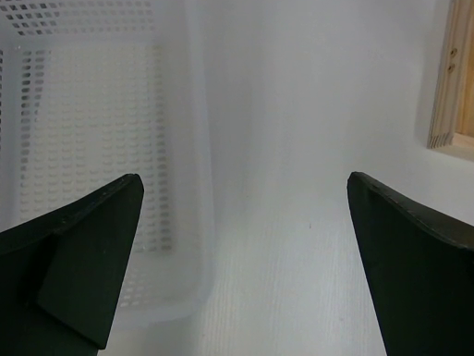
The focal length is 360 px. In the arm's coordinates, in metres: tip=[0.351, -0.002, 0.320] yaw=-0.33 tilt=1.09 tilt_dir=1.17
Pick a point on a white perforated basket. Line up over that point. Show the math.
White perforated basket: pixel (183, 79)
Spot straight below the gripper: (216, 203)
Gap right in the image ≈ -0.039 m
Gap up in the image ≈ 0.127 m
Image right, in the arm's axes = (cos(yaw), sin(yaw)) = (cos(-0.33), sin(-0.33)) = (0.946, -0.324)
Image up, in the arm's axes = (-sin(yaw), cos(yaw)) = (0.324, 0.946)
Move = gap right * image right + gap up * image up = -0.039 * (0.946, -0.324) + 0.127 * (0.324, 0.946) = (0.004, 0.133) m
New position = tip + move = (0.351, -0.002) + (0.004, 0.133) = (0.355, 0.131) m
Distance to move = sqrt(0.004^2 + 0.133^2) = 0.133 m
Lined up to begin with (within 0.02 m)? 0.133 >= 0.02, so no
